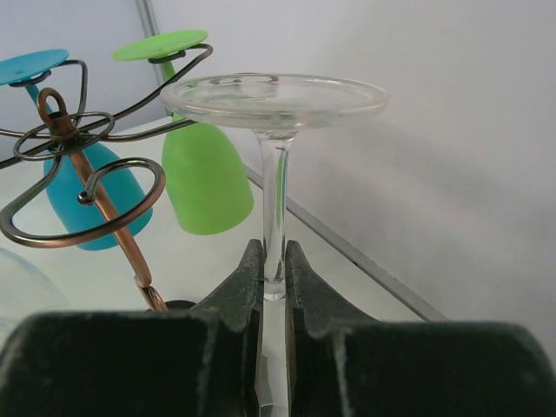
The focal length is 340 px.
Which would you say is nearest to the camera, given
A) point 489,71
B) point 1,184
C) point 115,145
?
point 489,71

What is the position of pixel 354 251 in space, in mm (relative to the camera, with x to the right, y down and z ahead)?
(123, 73, 571)

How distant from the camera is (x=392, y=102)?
39.5 centimetres

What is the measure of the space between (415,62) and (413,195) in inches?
6.23

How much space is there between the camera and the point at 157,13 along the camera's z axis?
83.8 centimetres

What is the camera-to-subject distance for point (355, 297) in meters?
0.48

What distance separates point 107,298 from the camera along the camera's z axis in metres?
0.50

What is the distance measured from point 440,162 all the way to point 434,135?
31mm

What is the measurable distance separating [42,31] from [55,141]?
0.80m

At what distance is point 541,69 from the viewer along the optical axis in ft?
0.88

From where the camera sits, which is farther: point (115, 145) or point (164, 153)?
point (115, 145)

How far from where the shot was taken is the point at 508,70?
11.25 inches

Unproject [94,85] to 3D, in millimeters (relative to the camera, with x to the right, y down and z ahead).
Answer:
(-494, -325, 890)

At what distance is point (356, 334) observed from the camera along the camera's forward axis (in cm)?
3.6

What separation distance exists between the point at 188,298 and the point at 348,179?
0.30 meters

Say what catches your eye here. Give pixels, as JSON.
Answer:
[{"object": "clear wine glass", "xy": [276, 97]}]

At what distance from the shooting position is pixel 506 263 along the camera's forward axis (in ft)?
1.19

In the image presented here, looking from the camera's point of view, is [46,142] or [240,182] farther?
[240,182]
